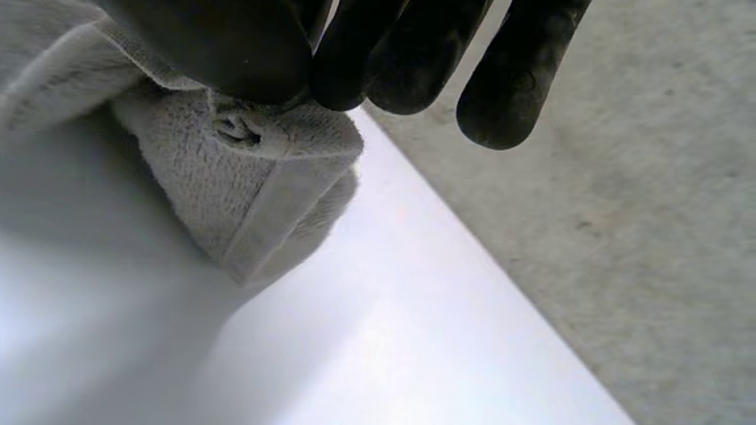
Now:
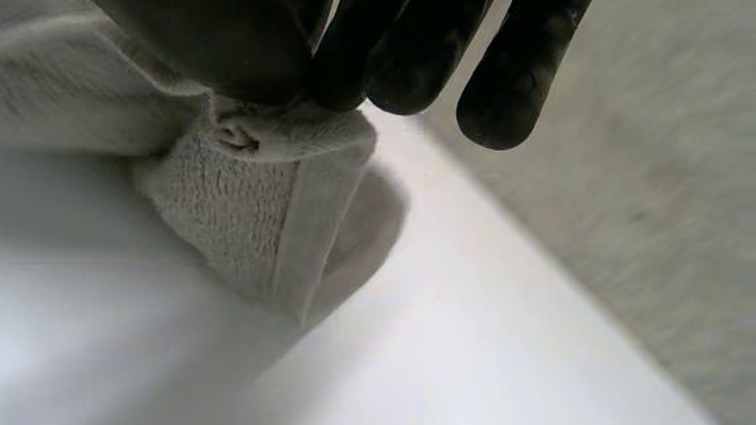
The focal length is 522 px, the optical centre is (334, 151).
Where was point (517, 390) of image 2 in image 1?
[450, 385]
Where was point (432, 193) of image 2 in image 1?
[383, 189]
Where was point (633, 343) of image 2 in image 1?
[568, 349]
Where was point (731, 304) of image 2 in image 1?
[660, 314]
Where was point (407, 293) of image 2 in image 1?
[348, 284]
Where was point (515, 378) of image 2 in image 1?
[448, 374]
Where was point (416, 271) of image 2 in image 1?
[359, 263]
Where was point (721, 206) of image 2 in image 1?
[657, 219]
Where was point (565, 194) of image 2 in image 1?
[513, 200]
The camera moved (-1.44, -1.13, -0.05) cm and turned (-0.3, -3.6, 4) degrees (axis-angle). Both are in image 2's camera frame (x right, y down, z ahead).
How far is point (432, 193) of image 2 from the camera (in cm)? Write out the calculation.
Same point in image 1: (383, 189)
Lens distortion: small
With the camera's turn undone = (383, 189) rotated by (0.3, 3.6, -4) degrees = (419, 182)
Disparity in x = 419 - 432 = -13 px
Pixels from centre = 419 - 334 = 85 px
Depth = (focal length * move right - pixels from centre * move ahead) / disparity = (522 * (-1.44) - 85 * (-0.05)) / (-13) = (-751.68 - (-4.25)) / (-13) = -747.43 / (-13) = 57.5 cm
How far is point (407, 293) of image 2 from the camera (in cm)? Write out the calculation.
Same point in image 1: (348, 284)
Lens distortion: small
With the camera's turn undone = (348, 284) rotated by (0.3, 3.6, -4) degrees = (390, 279)
Disparity in x = 390 - 407 = -17 px
Pixels from centre = 390 - 334 = 56 px
Depth = (focal length * move right - pixels from centre * move ahead) / disparity = (522 * (-1.44) - 56 * (-0.05)) / (-17) = (-751.68 - (-2.8)) / (-17) = -748.88 / (-17) = 44.1 cm
